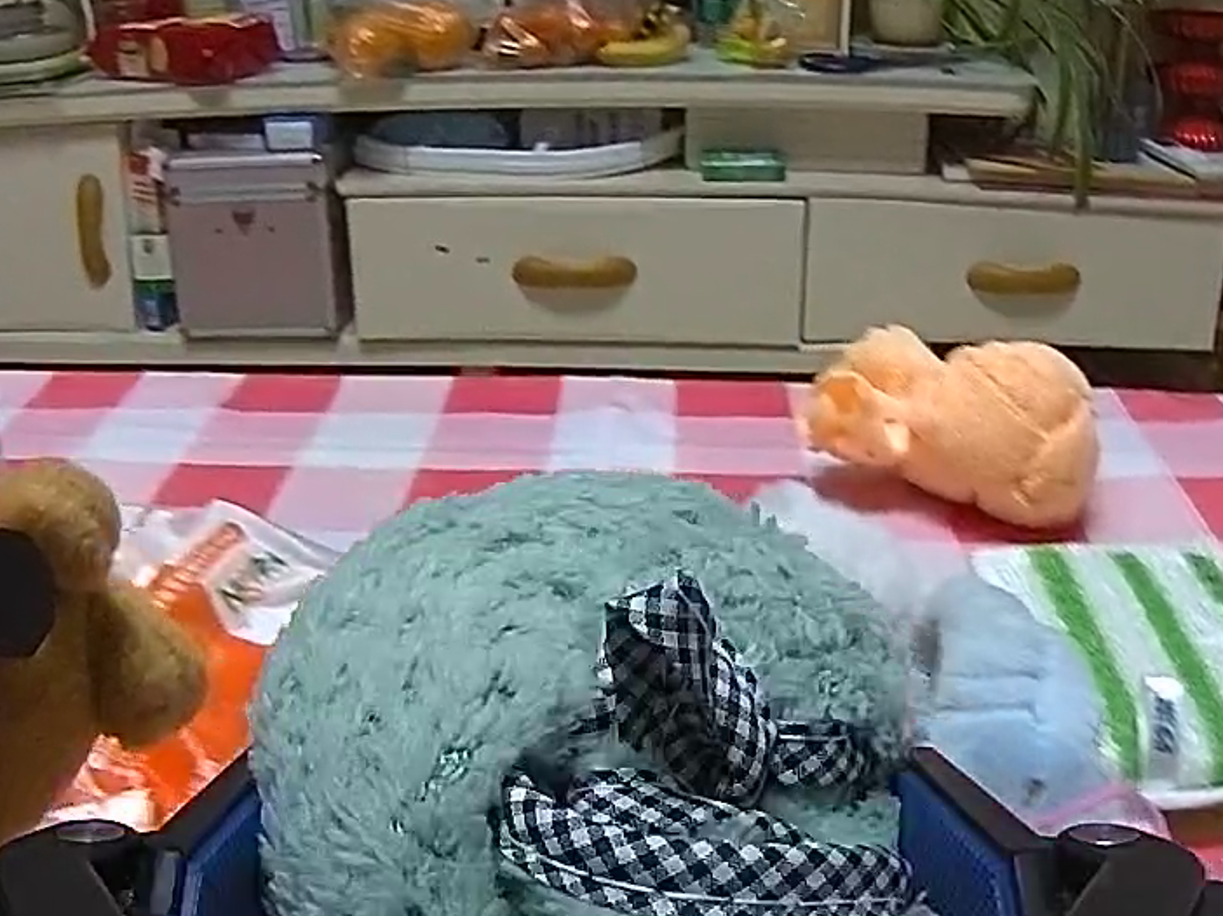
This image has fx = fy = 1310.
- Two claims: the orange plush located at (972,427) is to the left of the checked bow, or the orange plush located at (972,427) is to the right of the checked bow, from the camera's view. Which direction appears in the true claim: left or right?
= right
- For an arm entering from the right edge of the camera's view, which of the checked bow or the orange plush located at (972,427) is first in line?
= the orange plush
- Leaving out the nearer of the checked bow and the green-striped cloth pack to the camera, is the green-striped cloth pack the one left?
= yes
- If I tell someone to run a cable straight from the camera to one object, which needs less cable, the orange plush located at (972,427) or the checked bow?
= the checked bow
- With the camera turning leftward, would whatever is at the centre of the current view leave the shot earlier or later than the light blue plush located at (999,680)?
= later
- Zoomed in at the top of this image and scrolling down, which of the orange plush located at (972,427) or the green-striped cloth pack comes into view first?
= the orange plush
